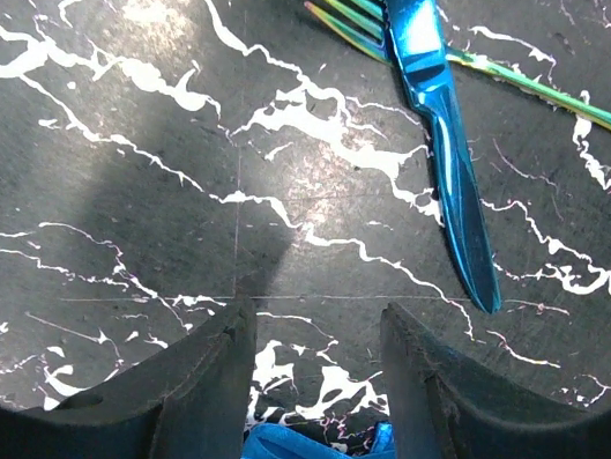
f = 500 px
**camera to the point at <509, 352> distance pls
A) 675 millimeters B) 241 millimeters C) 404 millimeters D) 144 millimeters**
B)

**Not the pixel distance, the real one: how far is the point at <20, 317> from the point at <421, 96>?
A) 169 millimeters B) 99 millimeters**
A)

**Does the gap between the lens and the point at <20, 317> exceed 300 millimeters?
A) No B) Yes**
A)

